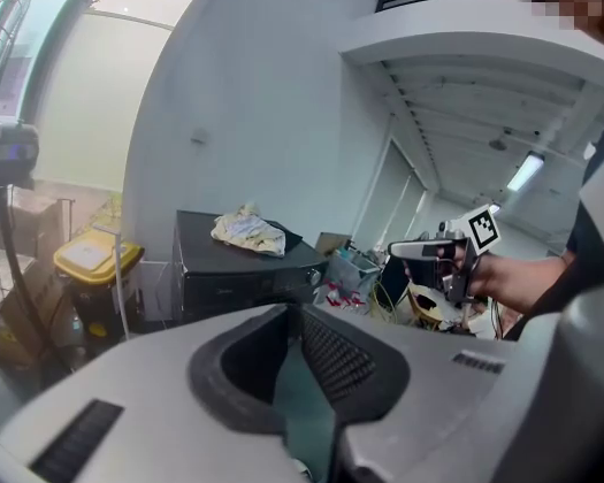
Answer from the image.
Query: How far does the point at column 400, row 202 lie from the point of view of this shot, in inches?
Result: 142.2 in or so.
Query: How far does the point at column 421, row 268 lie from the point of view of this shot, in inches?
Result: 10.5 in or so.
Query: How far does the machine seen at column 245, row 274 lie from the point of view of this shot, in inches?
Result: 19.7 in or so.
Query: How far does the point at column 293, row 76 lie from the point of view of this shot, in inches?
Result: 35.5 in or so.
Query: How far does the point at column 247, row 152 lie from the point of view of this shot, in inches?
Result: 39.9 in or so.
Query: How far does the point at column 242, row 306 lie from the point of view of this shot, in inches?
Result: 20.9 in or so.
